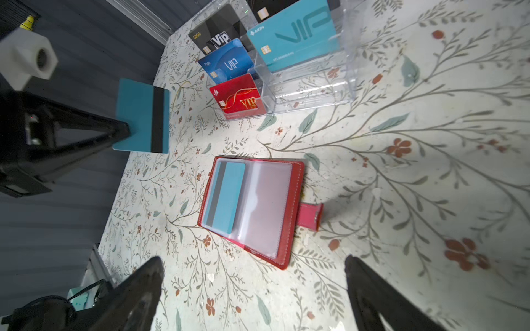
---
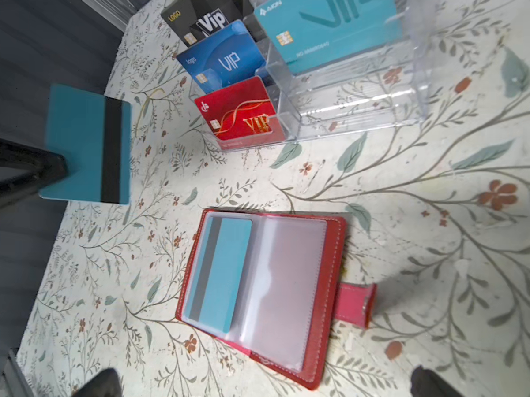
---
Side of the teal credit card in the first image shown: left.
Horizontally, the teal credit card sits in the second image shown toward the left.
